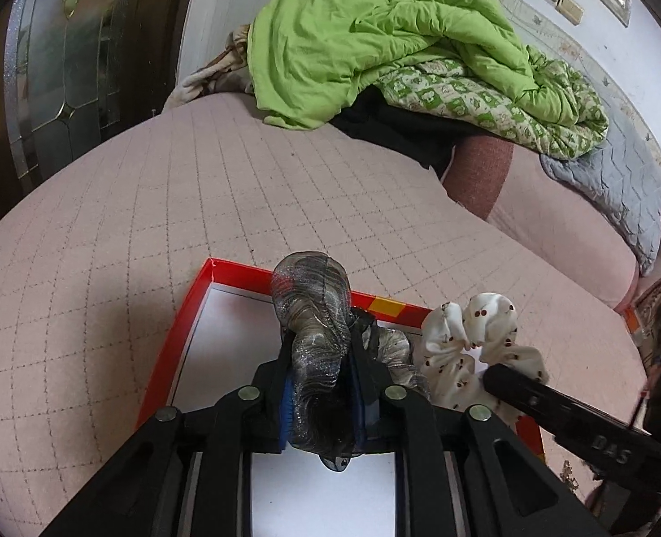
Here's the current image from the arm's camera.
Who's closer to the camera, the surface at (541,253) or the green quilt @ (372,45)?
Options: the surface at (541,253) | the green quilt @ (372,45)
the green quilt @ (372,45)
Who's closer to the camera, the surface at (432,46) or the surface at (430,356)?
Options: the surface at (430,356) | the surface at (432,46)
the surface at (430,356)
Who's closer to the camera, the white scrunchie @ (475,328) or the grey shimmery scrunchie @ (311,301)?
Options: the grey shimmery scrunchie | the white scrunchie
the grey shimmery scrunchie
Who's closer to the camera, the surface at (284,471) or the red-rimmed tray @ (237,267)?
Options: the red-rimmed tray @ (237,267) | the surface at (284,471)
the surface at (284,471)
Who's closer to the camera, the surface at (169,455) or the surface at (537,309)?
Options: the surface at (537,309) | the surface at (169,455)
the surface at (169,455)
